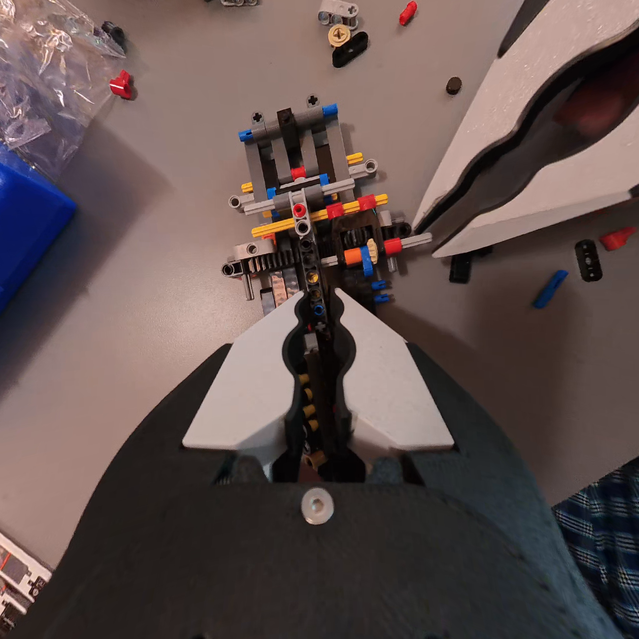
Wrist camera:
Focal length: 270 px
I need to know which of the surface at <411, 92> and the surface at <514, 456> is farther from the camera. The surface at <411, 92>.
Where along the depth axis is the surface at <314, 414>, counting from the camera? 5.4 inches.
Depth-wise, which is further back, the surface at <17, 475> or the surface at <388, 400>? The surface at <17, 475>.
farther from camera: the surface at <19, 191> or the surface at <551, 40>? The surface at <19, 191>.
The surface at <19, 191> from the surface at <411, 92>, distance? 8.3 inches.
